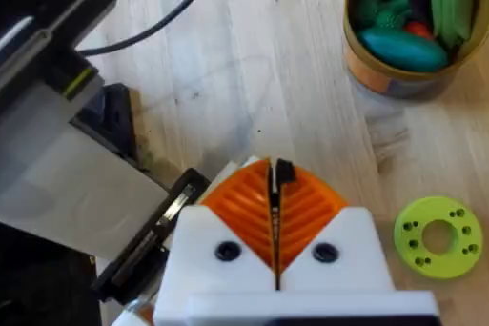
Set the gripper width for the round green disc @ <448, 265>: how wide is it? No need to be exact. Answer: 9 centimetres
